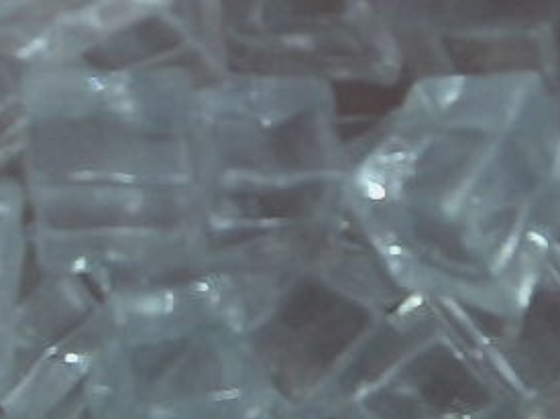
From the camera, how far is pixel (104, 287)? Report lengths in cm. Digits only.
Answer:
14.4
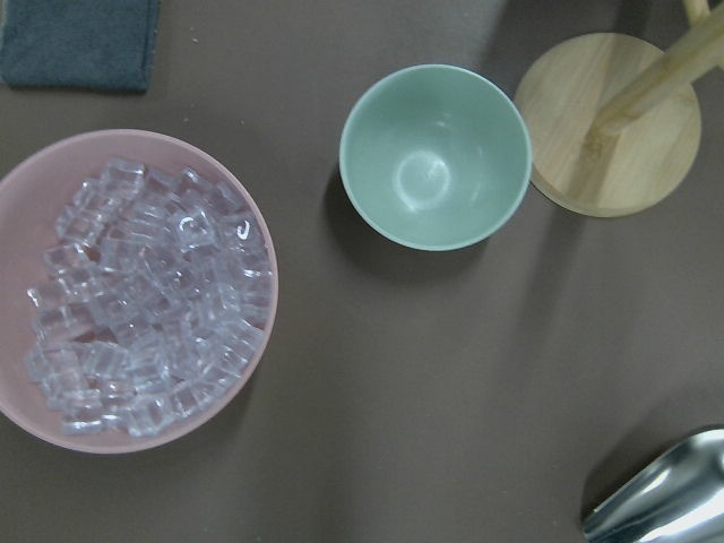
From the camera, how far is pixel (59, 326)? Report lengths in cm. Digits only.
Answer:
35.7
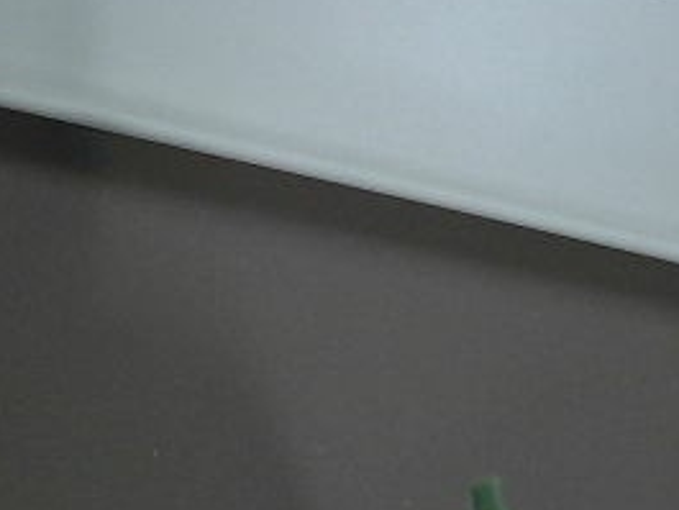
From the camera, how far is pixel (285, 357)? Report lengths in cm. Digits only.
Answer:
26.2
